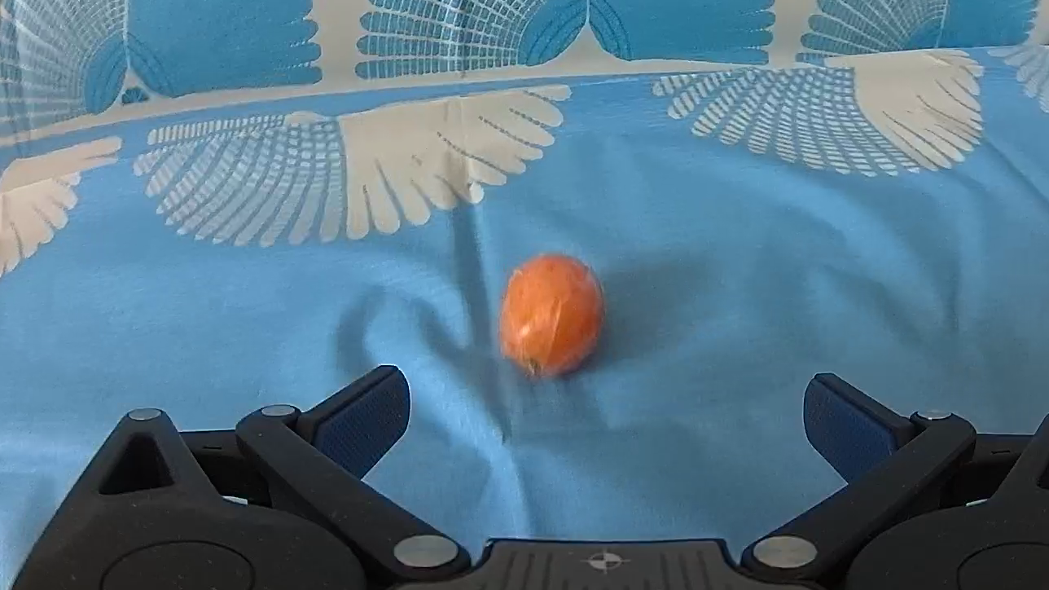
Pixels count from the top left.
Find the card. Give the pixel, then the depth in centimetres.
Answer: There isn't a card in this view.
Judging by the image, how wide do you think the small orange fruit is? A rough figure will do.
Answer: Approximately 4 centimetres.
